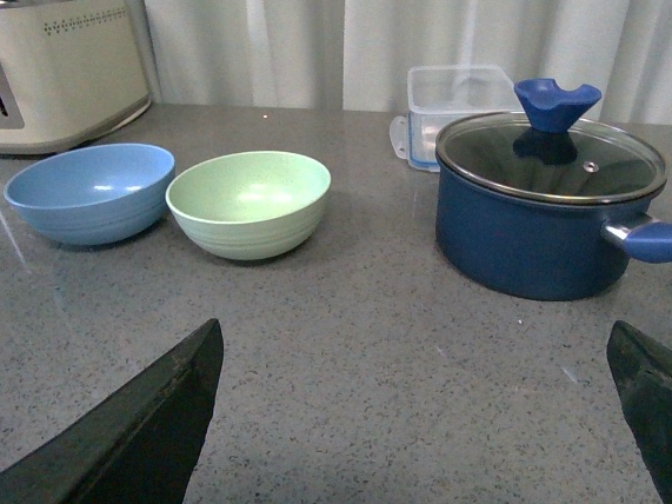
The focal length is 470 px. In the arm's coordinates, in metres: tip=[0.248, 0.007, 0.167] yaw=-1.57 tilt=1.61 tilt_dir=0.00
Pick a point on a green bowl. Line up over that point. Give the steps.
Green bowl: at (251, 204)
Going straight down, the gripper lands: below the image
Offset right in the image ≈ -0.122 m
Offset up in the image ≈ 0.323 m
Image right, in the arm's axes = (cos(yaw), sin(yaw)) = (cos(-1.57), sin(-1.57)) = (0.001, -1.000)
Image up, in the arm's axes = (-sin(yaw), cos(yaw)) = (1.000, 0.001)
Move = offset right × image right + offset up × image up = -0.122 × (0.001, -1.000) + 0.323 × (1.000, 0.001) = (0.323, 0.122) m
Target = tip + move = (0.248, 0.007) + (0.323, 0.122) = (0.571, 0.129) m
Distance to move = √(0.323² + 0.122²) = 0.345 m
Lined up to begin with (within 0.02 m)? 0.345 ≥ 0.02, so no
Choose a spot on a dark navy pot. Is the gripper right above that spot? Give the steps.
Dark navy pot: at (544, 216)
Going straight down, the gripper lands: below the image
Offset right in the image ≈ 0.104 m
Offset up in the image ≈ 0.194 m
Image right, in the arm's axes = (cos(yaw), sin(yaw)) = (cos(-1.57), sin(-1.57)) = (0.001, -1.000)
Image up, in the arm's axes = (-sin(yaw), cos(yaw)) = (1.000, 0.001)
Move = offset right × image right + offset up × image up = 0.104 × (0.001, -1.000) + 0.194 × (1.000, 0.001) = (0.194, -0.104) m
Target = tip + move = (0.248, 0.007) + (0.194, -0.104) = (0.442, -0.097) m
Distance to move = √(0.194² + (-0.104)²) = 0.220 m
Lined up (within 0.02 m)? 0.220 ≥ 0.02, so no
